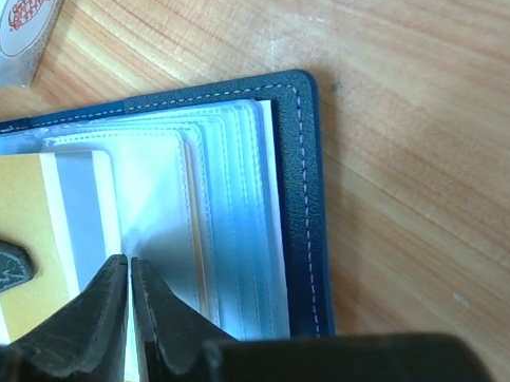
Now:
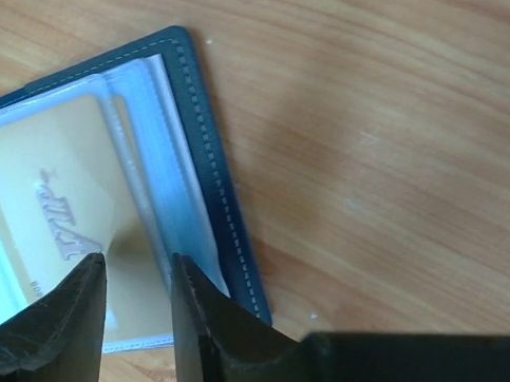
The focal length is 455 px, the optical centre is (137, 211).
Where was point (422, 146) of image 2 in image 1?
out of view
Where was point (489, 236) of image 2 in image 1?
out of view
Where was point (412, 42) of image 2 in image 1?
out of view
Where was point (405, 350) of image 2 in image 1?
on the gripper
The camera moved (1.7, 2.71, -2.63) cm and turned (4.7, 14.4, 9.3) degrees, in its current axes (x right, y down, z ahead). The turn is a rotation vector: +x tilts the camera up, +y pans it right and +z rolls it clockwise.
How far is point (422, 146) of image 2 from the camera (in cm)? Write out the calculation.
In image 1: out of view, so can't triangulate
Depth ≈ 12.4 cm
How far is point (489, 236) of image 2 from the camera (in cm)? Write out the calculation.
In image 1: out of view, so can't triangulate
Depth ≈ 12.5 cm
